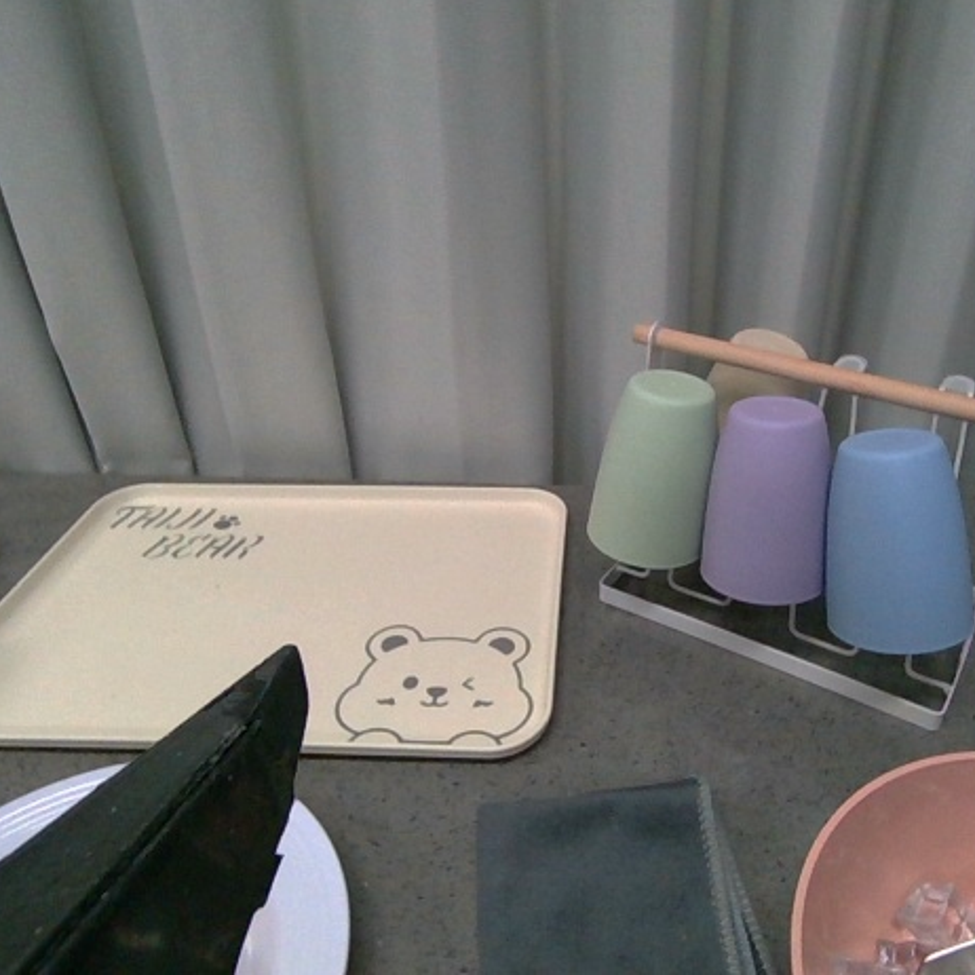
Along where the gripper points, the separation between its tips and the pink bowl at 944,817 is 15.0 cm.
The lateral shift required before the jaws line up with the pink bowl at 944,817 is 14.4 cm to the right.
